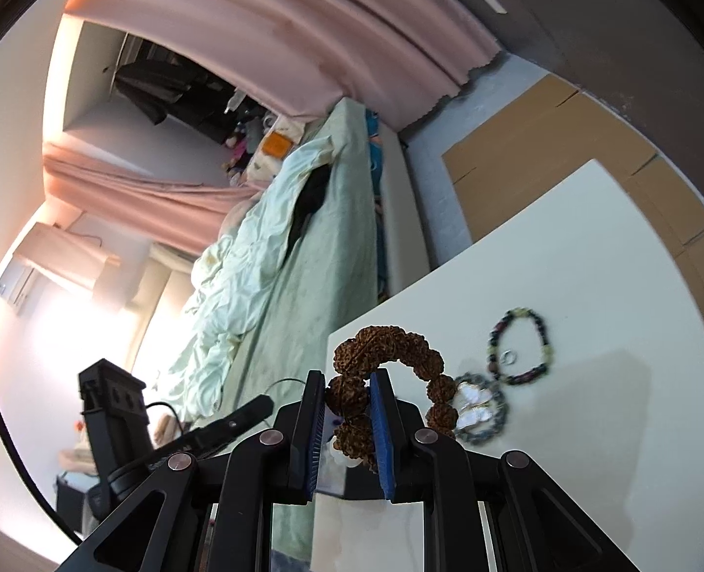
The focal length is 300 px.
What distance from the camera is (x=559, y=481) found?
0.137m

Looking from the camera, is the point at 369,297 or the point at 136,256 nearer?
the point at 369,297

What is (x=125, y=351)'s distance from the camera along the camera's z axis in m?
1.722

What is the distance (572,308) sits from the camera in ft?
0.615

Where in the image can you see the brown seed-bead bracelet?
(380, 345)

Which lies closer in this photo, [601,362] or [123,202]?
[601,362]

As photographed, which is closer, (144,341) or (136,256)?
(144,341)

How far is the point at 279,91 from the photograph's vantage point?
120.6 centimetres

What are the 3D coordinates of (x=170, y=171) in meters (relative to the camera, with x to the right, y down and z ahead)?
(-1.347, -0.883, 1.859)

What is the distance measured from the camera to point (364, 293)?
0.600 m

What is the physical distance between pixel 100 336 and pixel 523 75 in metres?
2.996

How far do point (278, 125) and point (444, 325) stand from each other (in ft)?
5.069

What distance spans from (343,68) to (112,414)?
5.205 ft

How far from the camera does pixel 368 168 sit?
948mm

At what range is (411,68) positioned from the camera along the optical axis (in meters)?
1.176

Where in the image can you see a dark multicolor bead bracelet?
[521,345]

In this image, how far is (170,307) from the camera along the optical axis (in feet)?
6.968

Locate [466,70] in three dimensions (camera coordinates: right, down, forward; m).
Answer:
(0.581, -1.097, 1.161)

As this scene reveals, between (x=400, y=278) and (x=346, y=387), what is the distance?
0.617 metres
